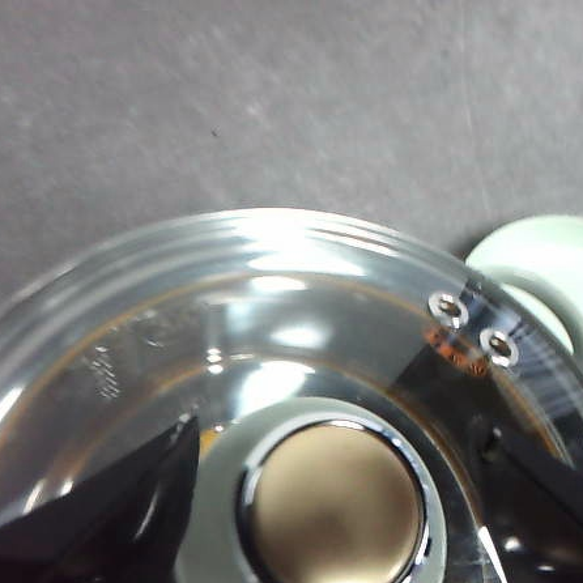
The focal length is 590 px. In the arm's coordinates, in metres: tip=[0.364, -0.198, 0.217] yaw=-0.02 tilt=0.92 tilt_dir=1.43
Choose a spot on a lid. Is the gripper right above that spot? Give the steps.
Lid: at (190, 320)
Where the gripper would land: (327, 450)
Error right in the image ≈ -0.046 m
Error up in the image ≈ 0.077 m
Image right, in the arm's axes = (cos(yaw), sin(yaw)) = (cos(-0.02), sin(-0.02)) = (1.000, -0.020)
Image up, in the arm's axes = (-sin(yaw), cos(yaw)) = (0.020, 1.000)
Move = error right × image right + error up × image up = -0.046 × (1.000, -0.020) + 0.077 × (0.020, 1.000) = (-0.044, 0.078) m
Goal = tip + move = (0.364, -0.198) + (-0.044, 0.078) = (0.320, -0.120) m
Distance to move = √((-0.044)² + 0.078²) = 0.090 m
Lined up (within 0.02 m)? 0.090 ≥ 0.02, so no
